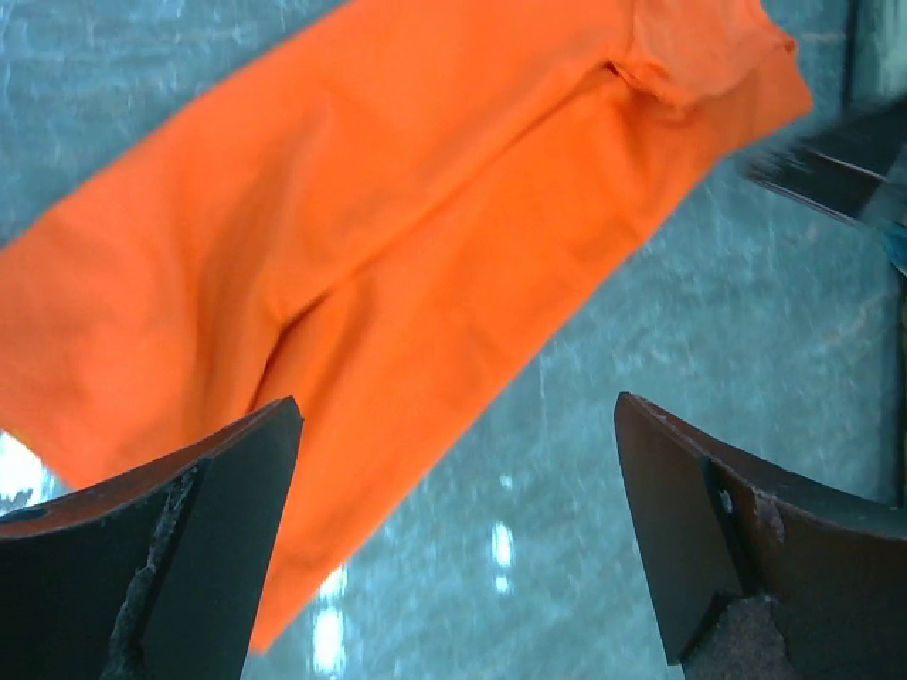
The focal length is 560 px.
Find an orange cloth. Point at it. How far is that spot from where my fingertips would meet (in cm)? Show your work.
Where the fingertips would meet: pixel (455, 411), depth ≈ 14.9 cm
Orange cloth: pixel (360, 233), depth ≈ 26.1 cm
Forward = object depth - fingertip depth = 26.1 - 14.9 = 11.2 cm
Right of the fingertips ≈ -4.6 cm
Down from the fingertips ≈ -7.0 cm
Distance = sqrt(forward^2 + right^2 + down^2) = sqrt(11.2^2 + (-4.6)^2 + (-7.0)^2) = 14.0 cm
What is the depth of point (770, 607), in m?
0.075
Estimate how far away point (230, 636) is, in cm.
10.5
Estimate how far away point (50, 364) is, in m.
0.219
